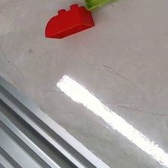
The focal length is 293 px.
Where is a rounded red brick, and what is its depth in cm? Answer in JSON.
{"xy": [70, 21], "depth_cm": 30.9}
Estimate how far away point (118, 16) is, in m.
0.319
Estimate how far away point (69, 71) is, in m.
0.344
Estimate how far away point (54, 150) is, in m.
0.355
